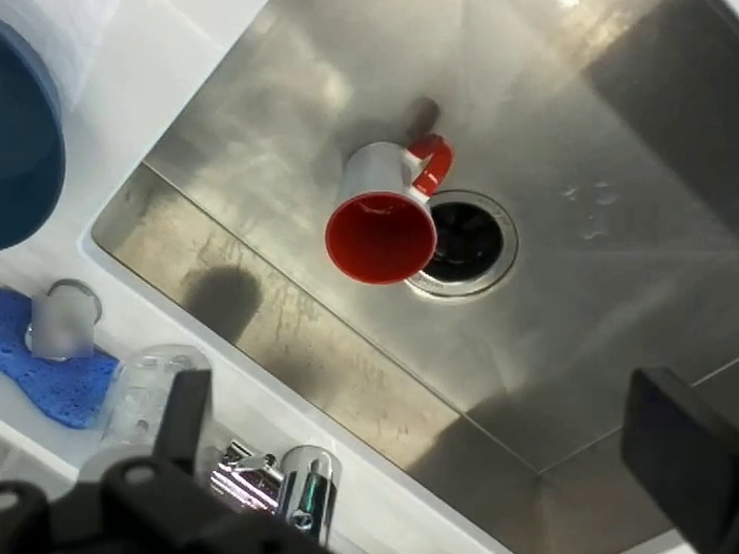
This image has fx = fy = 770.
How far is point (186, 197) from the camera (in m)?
0.760
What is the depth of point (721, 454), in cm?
12.7
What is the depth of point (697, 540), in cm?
13.4
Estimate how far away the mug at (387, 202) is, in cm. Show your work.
Actual size ≈ 12.6 cm
Endpoints: (372, 284), (398, 145)
Size in the image = √((398 - 372)² + (284 - 145)²) = 141 px
Distance = focal length · actual size / size in the image = 770 · 12.6 / 141 = 68.8 cm
